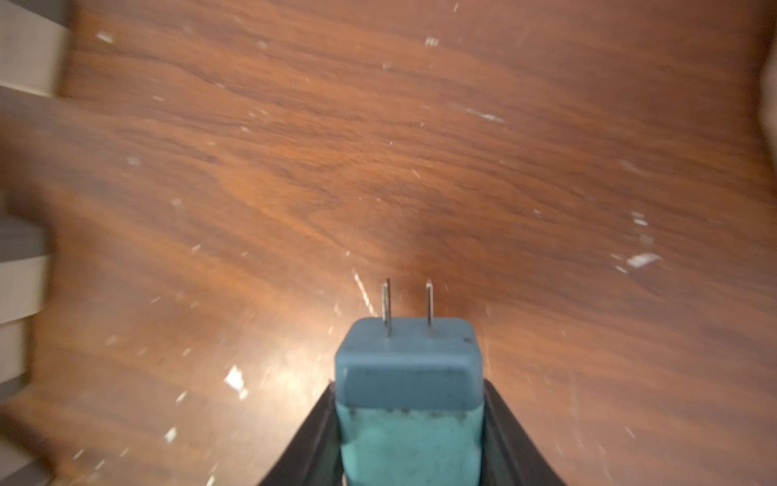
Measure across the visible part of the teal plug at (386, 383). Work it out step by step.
True size: about 3.6 cm
Opposite edges: (334, 383), (482, 383)
Apparent size = 482 - 334 = 148 px
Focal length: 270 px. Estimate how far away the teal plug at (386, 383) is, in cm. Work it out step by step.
Depth = focal length * true size / apparent size = 270 * 3.6 / 148 = 6.6 cm
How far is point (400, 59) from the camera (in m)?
0.115
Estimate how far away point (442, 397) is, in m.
0.065
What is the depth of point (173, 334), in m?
0.144
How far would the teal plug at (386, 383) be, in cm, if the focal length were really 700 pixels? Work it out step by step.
Depth = focal length * true size / apparent size = 700 * 3.6 / 148 = 17.0 cm
